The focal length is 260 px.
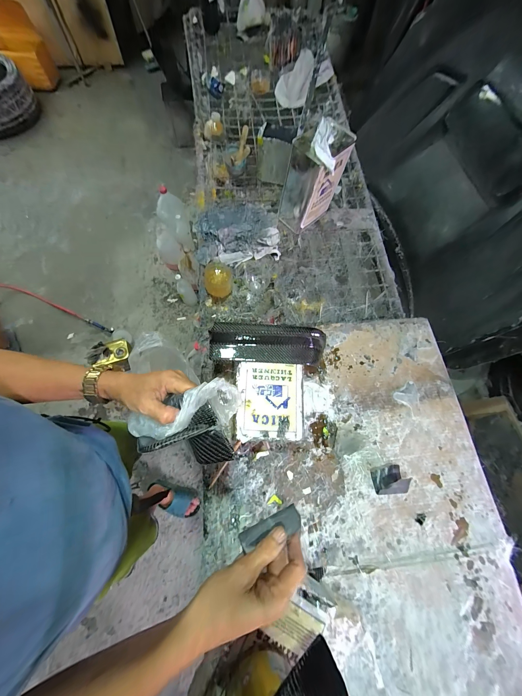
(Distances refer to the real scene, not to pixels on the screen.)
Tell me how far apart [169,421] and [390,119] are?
197.6 cm

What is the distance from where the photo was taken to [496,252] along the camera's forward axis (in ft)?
3.688

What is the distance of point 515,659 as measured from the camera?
505 mm

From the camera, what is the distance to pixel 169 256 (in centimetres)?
156.2

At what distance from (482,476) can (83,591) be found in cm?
82.4

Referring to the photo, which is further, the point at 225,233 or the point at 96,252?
the point at 96,252

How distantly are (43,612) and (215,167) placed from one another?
3.694ft

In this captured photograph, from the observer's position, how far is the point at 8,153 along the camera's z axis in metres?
1.782

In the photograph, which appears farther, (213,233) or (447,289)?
(447,289)

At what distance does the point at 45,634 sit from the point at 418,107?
84.98 inches

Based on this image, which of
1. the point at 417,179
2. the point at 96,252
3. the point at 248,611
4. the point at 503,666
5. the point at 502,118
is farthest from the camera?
the point at 96,252

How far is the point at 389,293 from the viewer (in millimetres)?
805

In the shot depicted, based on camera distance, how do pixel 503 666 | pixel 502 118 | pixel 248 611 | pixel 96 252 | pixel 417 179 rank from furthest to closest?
pixel 96 252 → pixel 417 179 → pixel 502 118 → pixel 503 666 → pixel 248 611

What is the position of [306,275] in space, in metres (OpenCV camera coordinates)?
(0.142, -0.227, 0.815)

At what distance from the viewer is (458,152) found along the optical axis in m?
1.239

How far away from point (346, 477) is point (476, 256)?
1.208 meters

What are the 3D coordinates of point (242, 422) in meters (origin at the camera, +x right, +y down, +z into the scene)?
(-0.040, 0.157, 0.548)

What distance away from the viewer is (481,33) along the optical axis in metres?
1.106

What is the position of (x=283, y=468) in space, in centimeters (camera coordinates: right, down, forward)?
(5.3, 28.6, 61.8)

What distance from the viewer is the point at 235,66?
111.5 cm

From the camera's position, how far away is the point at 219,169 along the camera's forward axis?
0.923 m

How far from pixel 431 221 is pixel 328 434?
134.8 centimetres

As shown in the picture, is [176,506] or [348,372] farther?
[176,506]
